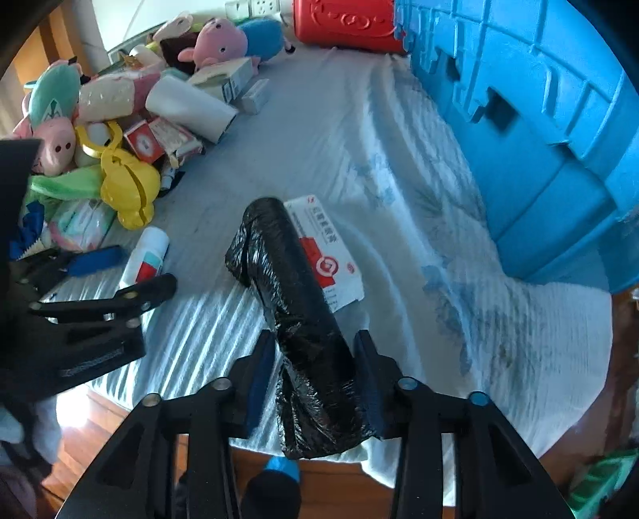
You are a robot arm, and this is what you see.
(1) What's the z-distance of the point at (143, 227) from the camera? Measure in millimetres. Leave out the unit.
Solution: 154
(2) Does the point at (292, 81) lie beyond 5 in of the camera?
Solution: yes
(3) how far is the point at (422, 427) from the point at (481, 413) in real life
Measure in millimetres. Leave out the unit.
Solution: 25
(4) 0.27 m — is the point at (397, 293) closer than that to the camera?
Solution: yes
